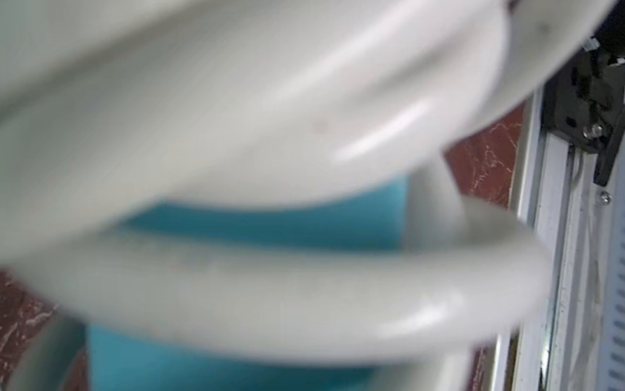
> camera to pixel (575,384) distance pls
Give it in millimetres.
402 millimetres
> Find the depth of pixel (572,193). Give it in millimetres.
410 millimetres
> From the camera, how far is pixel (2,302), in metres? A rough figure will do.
0.22 metres
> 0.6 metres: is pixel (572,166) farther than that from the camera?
no
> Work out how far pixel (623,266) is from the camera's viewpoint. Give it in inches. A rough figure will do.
17 inches
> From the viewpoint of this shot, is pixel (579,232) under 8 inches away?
no
